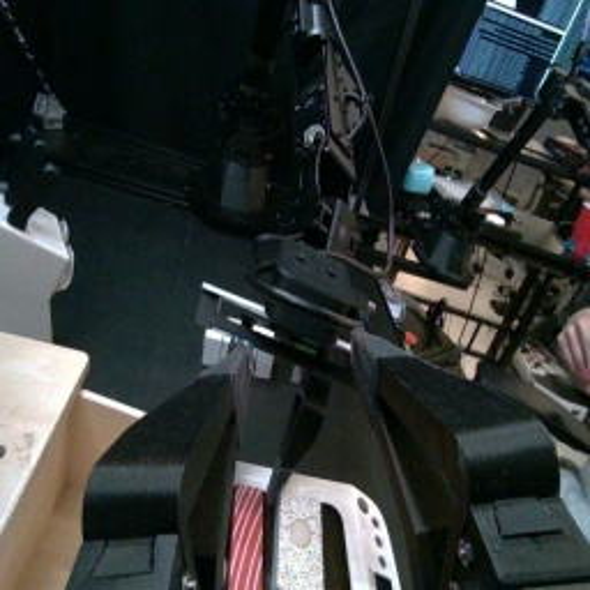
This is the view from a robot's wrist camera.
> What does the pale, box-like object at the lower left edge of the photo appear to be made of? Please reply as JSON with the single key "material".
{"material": "wood"}
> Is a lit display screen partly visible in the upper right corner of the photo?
Yes, it is.
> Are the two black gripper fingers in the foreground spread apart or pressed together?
Spread apart
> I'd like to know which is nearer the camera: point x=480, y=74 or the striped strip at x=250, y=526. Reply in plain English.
That's the striped strip at x=250, y=526.
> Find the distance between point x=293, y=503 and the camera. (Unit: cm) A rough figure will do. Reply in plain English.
About 26 cm from the camera.
